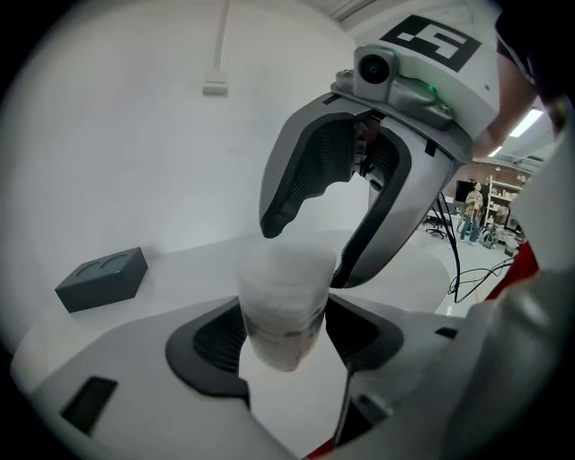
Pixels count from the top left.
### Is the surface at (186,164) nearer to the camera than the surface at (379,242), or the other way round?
surface at (379,242)

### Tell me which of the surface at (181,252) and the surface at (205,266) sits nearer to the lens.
surface at (205,266)

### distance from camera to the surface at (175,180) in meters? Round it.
0.35

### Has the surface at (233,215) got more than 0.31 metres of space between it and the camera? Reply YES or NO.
YES

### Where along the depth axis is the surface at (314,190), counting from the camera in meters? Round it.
0.12

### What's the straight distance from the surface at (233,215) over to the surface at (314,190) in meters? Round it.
0.43

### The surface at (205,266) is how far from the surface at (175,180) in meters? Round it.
0.30

